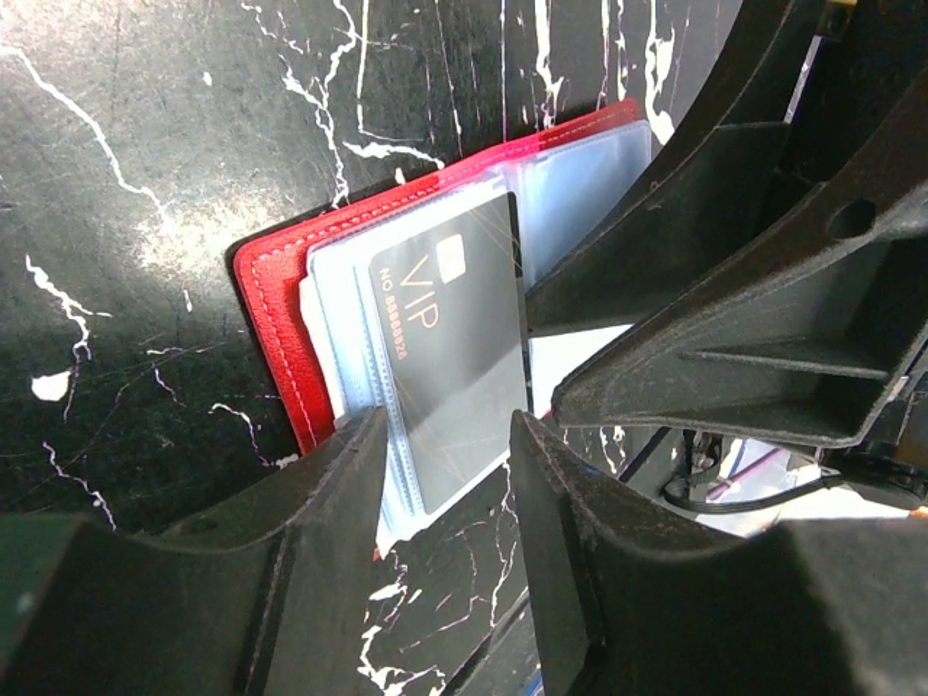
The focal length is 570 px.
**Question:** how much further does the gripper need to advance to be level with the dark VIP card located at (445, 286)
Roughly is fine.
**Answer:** 3 cm

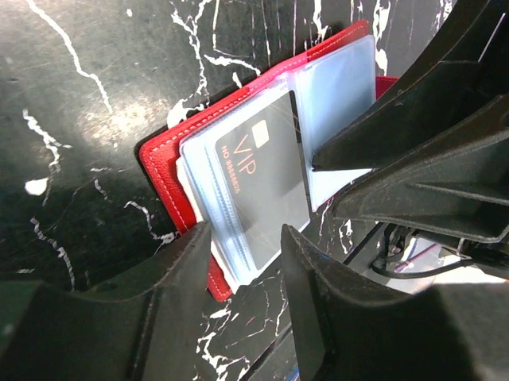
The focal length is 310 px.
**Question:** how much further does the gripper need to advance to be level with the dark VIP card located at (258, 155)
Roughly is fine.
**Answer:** 3 cm

